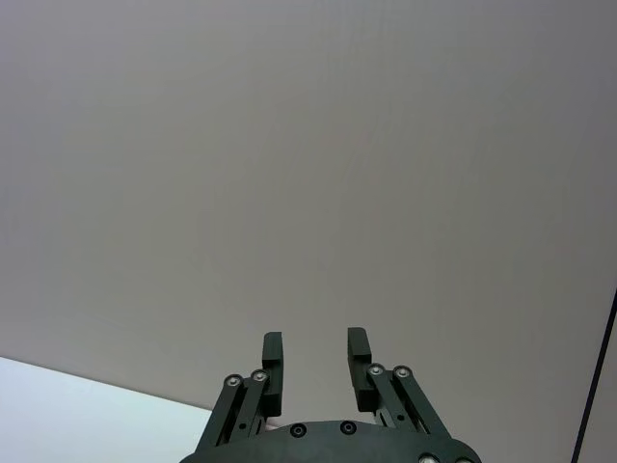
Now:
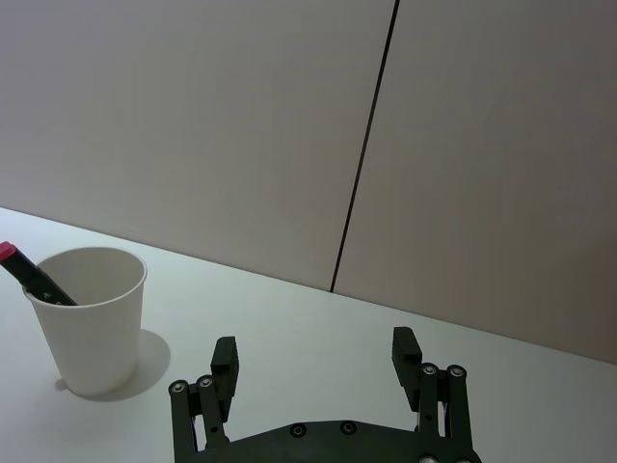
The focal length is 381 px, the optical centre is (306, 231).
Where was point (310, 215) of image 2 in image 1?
[530, 387]
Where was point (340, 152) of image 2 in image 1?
[583, 295]
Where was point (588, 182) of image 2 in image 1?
out of view
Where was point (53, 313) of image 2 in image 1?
out of view
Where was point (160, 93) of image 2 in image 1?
[303, 230]
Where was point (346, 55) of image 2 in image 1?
[593, 160]
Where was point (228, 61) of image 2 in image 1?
[404, 183]
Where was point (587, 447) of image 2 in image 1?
out of view
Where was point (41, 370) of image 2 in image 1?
out of view
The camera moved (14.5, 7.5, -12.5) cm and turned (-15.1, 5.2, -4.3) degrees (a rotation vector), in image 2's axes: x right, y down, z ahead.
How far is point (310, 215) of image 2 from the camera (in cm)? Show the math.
Same point in image 1: (530, 387)
Lens distortion: small
Corrected for the turn = (530, 387) rotated by (15.1, -5.2, 4.3) degrees = (465, 288)
Disparity in x = 465 − 310 = 155 px
Pixels from centre = 465 − 306 = 159 px
Depth = (focal length × move right − pixels from centre × move ahead) / disparity = (381 × 14.5 − 159 × (-12.5)) / 155 = (5524.5 − (-1987.5)) / 155 = 7512 / 155 = 48.5 cm
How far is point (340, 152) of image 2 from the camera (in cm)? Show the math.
Same point in image 1: (583, 295)
Lens distortion: small
Corrected for the turn = (583, 295) rotated by (15.1, -5.2, 4.3) degrees = (528, 211)
Disparity in x = 528 − 340 = 188 px
Pixels from centre = 528 − 306 = 222 px
Depth = (focal length × move right − pixels from centre × move ahead) / disparity = (381 × 14.5 − 222 × (-12.5)) / 188 = (5524.5 − (-2775)) / 188 = 8299.5 / 188 = 44.1 cm
